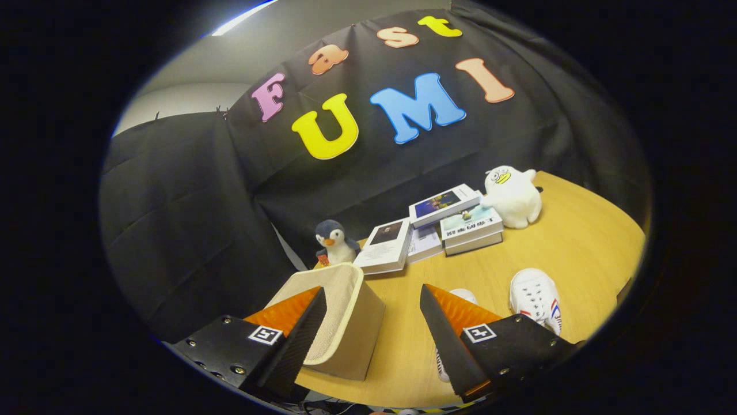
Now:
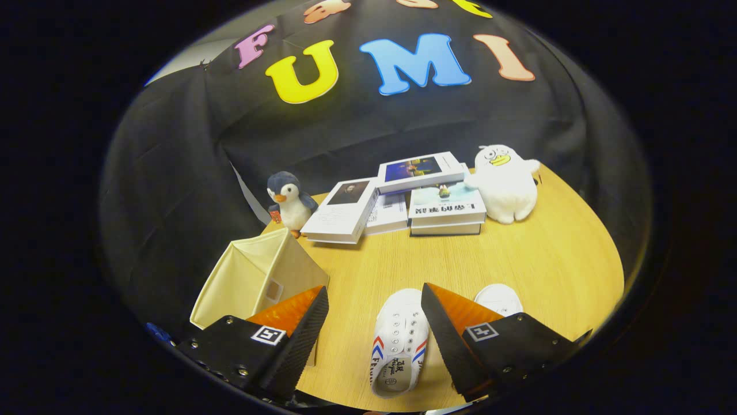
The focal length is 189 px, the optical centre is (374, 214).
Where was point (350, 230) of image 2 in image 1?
[395, 259]
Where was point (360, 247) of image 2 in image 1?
[406, 273]
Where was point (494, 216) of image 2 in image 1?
[511, 224]
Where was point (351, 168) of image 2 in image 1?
[384, 213]
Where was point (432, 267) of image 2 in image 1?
[470, 276]
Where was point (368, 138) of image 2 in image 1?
[393, 184]
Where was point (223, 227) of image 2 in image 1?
[267, 274]
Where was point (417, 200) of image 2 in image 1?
[446, 226]
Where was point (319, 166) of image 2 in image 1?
[355, 216]
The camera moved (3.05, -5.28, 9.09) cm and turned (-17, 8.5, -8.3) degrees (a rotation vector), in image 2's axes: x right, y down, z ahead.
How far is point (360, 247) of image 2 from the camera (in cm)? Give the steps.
Match in image 1: (406, 273)
Lens distortion: too large to triangulate
Depth by eye ≈ 46.0 cm
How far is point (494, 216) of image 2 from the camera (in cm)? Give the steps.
Match in image 1: (511, 224)
Lens distortion: too large to triangulate
Depth by eye ≈ 37.8 cm
